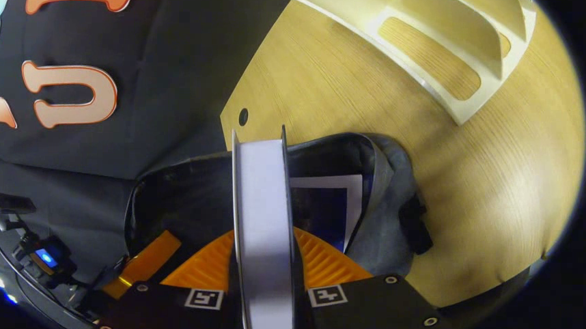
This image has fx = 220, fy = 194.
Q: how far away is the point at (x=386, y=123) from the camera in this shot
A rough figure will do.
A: Approximately 0.28 meters.
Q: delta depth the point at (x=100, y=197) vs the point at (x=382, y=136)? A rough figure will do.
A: The gap is 0.38 meters.
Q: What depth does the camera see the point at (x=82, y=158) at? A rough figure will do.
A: Roughly 0.59 meters from the viewpoint.
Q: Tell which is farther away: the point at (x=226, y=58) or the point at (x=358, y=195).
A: The more distant is the point at (x=226, y=58).
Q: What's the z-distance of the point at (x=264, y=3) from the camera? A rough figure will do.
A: It's about 0.41 meters away.
